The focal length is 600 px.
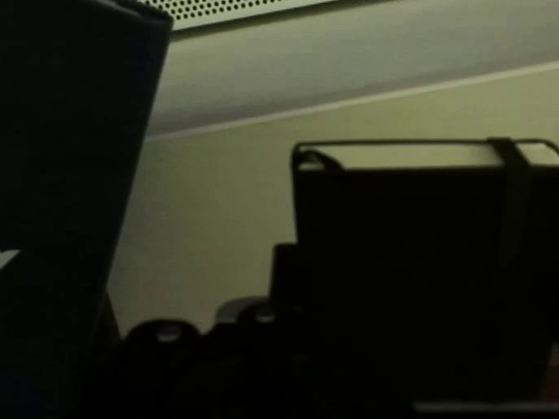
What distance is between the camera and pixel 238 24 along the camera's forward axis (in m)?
0.433

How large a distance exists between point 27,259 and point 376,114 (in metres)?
0.156

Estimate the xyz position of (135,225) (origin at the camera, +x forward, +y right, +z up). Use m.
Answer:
(0.285, -0.068, -0.008)

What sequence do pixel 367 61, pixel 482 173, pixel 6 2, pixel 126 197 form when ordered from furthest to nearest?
pixel 367 61
pixel 126 197
pixel 6 2
pixel 482 173

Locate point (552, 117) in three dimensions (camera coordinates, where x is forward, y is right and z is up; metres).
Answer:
(0.255, 0.120, 0.041)

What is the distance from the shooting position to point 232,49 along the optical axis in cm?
43.1

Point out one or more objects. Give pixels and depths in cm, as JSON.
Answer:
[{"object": "book", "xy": [426, 219], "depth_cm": 13.7}]

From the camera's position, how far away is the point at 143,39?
0.205 metres

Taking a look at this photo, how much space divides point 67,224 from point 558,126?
21.1 cm

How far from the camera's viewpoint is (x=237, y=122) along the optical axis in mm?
261

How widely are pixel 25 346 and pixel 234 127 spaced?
0.430 feet

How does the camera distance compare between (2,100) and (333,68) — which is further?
(333,68)

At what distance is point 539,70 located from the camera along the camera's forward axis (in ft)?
0.803

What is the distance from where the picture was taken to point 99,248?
0.244m

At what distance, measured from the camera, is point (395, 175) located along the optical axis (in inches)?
5.20

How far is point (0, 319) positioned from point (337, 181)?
0.187 m

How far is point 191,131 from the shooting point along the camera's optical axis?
0.263m

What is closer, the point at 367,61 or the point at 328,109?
the point at 328,109
